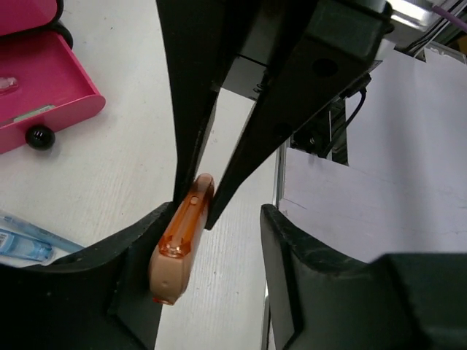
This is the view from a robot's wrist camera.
- gripper tip distance to the blue correction pen seen at column 26, row 227: 10.7 in
